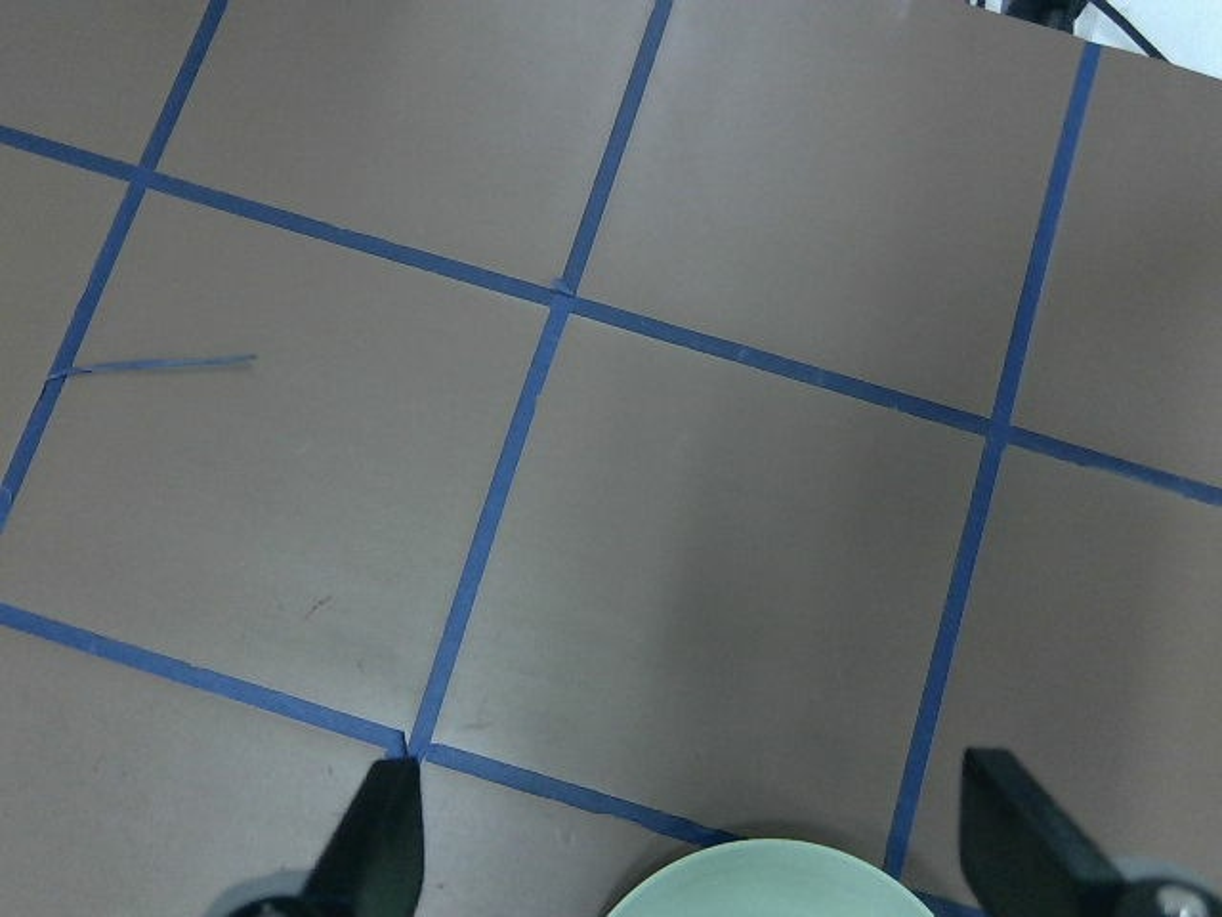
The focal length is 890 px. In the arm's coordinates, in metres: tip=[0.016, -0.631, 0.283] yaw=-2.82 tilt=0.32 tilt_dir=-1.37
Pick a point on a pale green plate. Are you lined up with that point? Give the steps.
Pale green plate: pixel (745, 877)
Spot straight below the gripper: (626, 695)
Offset right in the picture ≈ 0.054 m
Offset up in the picture ≈ -0.083 m
Picture right, in the arm's axes = (cos(yaw), sin(yaw)) = (cos(-2.82), sin(-2.82)) = (-0.949, -0.316)
Picture up, in the arm's axes = (-sin(yaw), cos(yaw)) = (0.316, -0.949)
Move = offset right * picture right + offset up * picture up = 0.054 * (-0.949, -0.316) + (-0.083) * (0.316, -0.949) = (-0.077, 0.062) m
Goal = tip + move = (0.016, -0.631) + (-0.077, 0.062) = (-0.061, -0.569) m
Distance to move = sqrt((-0.077)^2 + 0.062^2) = 0.099 m
Lined up (within 0.02 m)? 0.099 >= 0.02, so no
